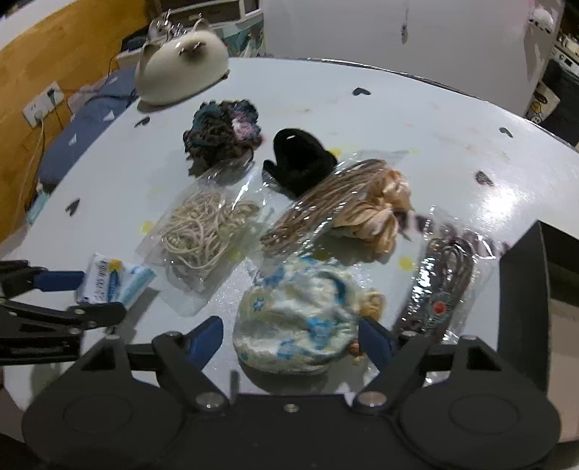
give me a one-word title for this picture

sorting

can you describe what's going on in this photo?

a white table is covered with small items, some in clear plastic bags and some loose, like dark and tan scrunched fabric pieces. black gripper parts reach in along the bottom, and another black gripper on the left holds a small white and blue packet. there's a black-sided bin at the right edge.

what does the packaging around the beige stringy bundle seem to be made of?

it looks like clear, thin plastic.

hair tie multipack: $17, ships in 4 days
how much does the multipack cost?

17 dollars

Tell me how much more distant the surface at (x=216, y=250) is than the surface at (x=314, y=365). In centimetres, please. Just the number.

7

what depth is the surface at (x=293, y=445) at
In centimetres, please. Just the number.

4

